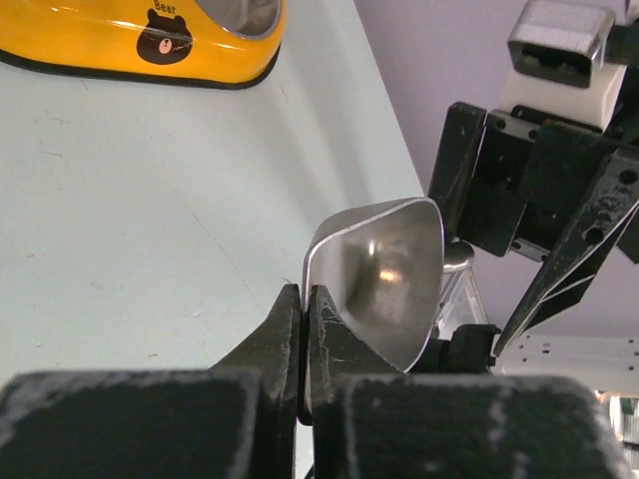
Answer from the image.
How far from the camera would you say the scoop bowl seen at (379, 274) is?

Approx. 19 cm.

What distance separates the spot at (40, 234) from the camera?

Approx. 31 cm.

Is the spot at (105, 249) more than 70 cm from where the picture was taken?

No.

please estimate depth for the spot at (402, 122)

Approx. 77 cm.

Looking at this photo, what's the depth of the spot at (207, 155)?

Approx. 43 cm.

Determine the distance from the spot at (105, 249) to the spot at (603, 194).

Approx. 35 cm.

